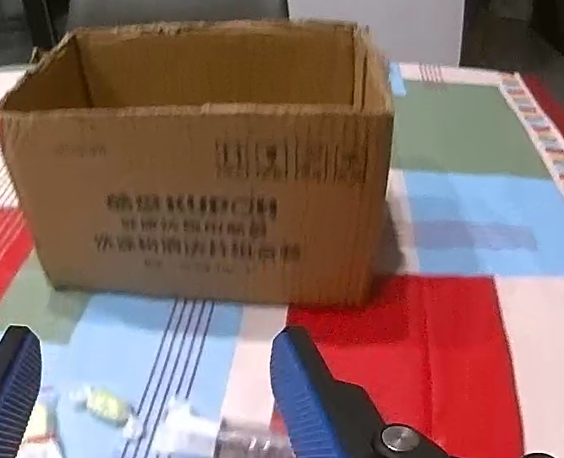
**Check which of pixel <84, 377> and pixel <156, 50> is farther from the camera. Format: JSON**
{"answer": "pixel <156, 50>"}

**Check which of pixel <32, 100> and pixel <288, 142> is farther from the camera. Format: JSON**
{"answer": "pixel <32, 100>"}

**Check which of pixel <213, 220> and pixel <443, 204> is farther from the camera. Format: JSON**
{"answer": "pixel <443, 204>"}

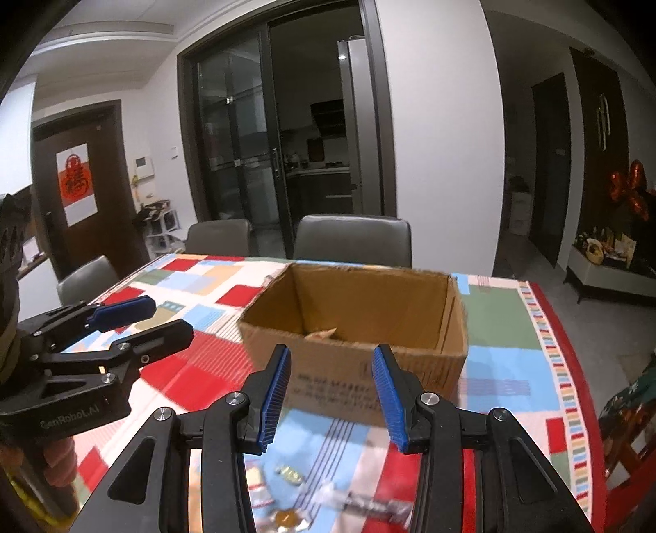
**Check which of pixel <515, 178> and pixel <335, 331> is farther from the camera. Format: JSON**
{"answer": "pixel <515, 178>"}

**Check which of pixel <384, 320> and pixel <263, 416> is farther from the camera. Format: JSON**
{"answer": "pixel <384, 320>"}

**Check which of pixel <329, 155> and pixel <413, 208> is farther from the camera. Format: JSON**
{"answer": "pixel <329, 155>"}

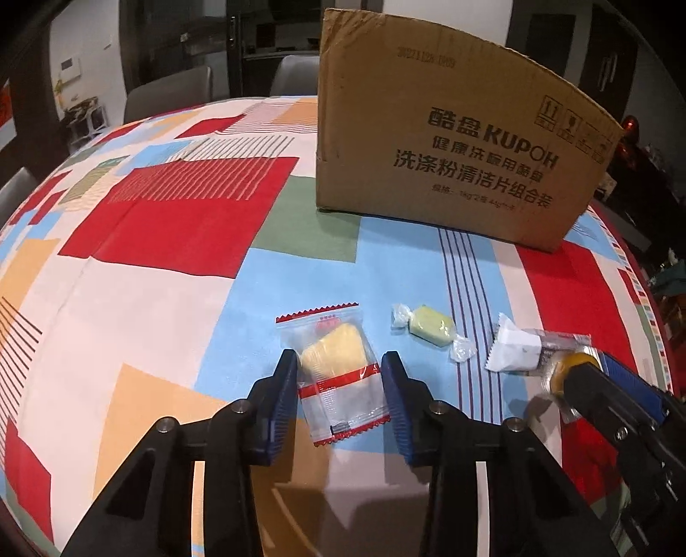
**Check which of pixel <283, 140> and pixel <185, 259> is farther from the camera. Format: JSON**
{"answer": "pixel <283, 140>"}

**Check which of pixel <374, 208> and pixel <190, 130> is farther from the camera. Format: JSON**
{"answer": "pixel <190, 130>"}

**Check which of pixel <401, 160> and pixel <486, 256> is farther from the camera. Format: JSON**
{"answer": "pixel <486, 256>"}

